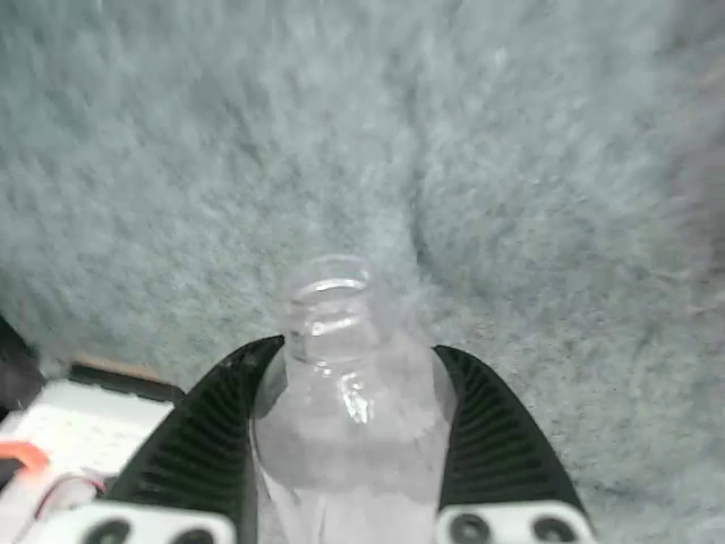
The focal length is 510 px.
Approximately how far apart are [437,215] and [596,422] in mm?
107

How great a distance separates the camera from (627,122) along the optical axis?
0.424 ft

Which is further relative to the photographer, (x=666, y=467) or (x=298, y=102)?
(x=666, y=467)

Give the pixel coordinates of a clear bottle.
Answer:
(341, 397)

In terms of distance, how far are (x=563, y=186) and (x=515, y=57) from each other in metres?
0.038

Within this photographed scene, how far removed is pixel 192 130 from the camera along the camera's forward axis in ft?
0.476

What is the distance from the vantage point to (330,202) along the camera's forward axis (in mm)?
152

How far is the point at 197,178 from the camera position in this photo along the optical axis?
0.504 ft

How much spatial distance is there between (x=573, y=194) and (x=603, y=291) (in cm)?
3.7

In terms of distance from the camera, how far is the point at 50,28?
134 millimetres

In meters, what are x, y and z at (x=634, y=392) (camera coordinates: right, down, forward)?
(0.094, 0.043, 0.184)

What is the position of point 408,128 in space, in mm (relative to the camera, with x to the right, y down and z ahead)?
(9, -39, 136)

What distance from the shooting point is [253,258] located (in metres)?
0.168

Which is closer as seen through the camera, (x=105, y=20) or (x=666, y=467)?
(x=105, y=20)

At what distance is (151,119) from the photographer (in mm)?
145

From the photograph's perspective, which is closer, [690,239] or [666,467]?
[690,239]

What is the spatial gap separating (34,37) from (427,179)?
0.112 metres

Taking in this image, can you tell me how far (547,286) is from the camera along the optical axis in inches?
6.33
